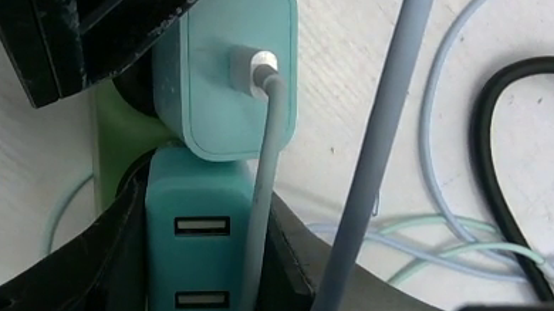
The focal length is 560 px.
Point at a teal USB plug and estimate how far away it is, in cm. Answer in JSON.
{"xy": [198, 199], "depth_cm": 12.1}
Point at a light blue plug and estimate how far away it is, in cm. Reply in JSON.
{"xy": [247, 10], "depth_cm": 12.5}
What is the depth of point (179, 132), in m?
0.13
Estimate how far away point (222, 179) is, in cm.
12.3
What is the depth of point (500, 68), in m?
0.22
